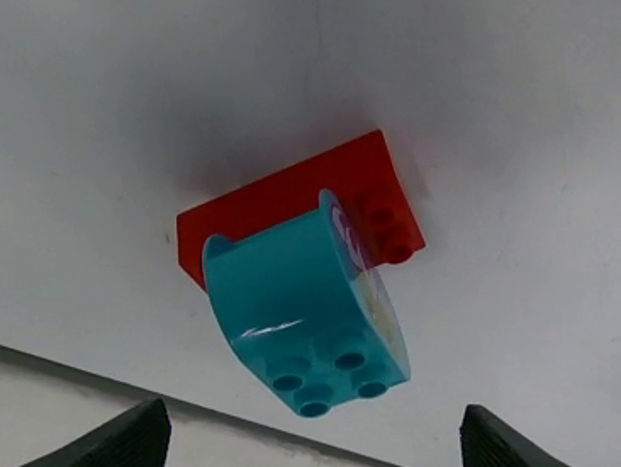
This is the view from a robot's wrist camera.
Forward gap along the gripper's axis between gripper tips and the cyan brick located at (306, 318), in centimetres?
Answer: 1.4
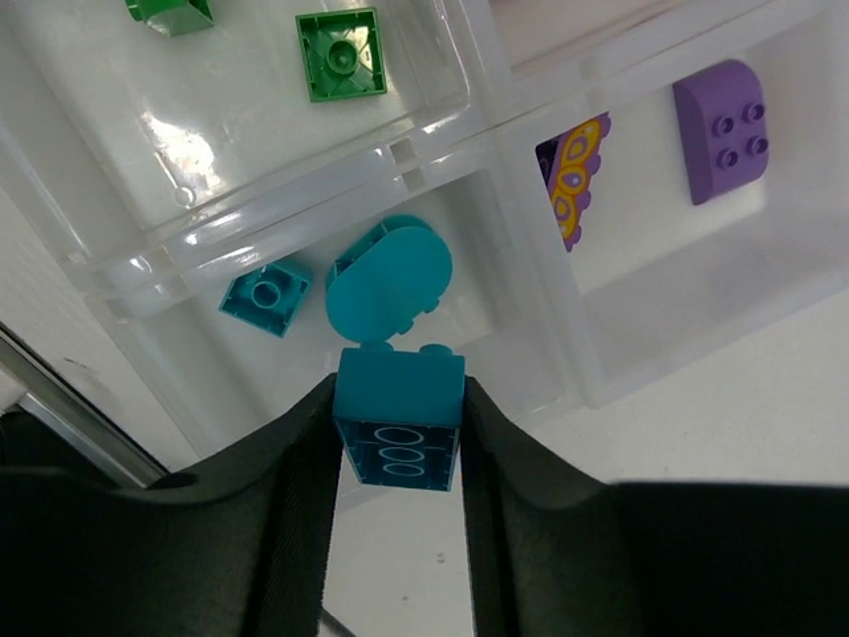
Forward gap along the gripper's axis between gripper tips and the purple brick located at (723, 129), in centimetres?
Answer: 14.5
